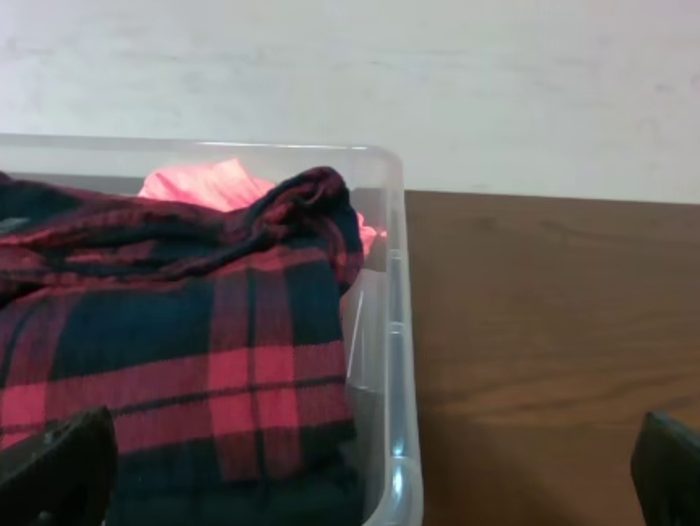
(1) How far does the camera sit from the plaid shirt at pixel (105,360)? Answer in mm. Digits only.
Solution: 178
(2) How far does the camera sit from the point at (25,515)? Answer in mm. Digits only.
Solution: 74
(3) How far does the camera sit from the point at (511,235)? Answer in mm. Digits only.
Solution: 522
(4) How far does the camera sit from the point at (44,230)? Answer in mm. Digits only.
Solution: 243
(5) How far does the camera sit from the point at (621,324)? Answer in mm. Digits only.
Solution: 400
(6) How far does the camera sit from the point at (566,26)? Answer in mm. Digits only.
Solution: 514
